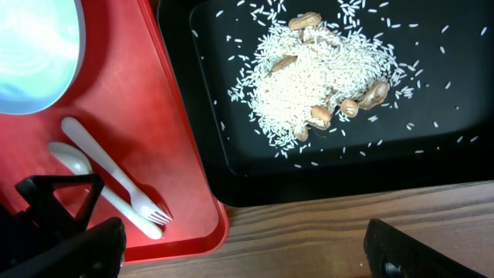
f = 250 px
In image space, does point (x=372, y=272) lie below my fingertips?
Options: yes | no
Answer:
yes
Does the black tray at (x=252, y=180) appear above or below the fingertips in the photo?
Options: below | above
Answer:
above
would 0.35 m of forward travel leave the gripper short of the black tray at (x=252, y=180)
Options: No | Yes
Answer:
No
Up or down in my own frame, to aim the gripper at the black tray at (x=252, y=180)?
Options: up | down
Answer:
down
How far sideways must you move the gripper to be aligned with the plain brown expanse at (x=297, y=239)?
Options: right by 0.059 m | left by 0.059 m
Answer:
right by 0.059 m
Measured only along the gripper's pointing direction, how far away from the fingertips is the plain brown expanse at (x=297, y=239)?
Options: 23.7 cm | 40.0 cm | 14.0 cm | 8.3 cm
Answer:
14.0 cm
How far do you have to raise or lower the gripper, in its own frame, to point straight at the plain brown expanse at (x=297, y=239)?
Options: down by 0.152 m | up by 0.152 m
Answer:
down by 0.152 m
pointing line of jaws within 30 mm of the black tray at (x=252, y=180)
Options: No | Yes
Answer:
No
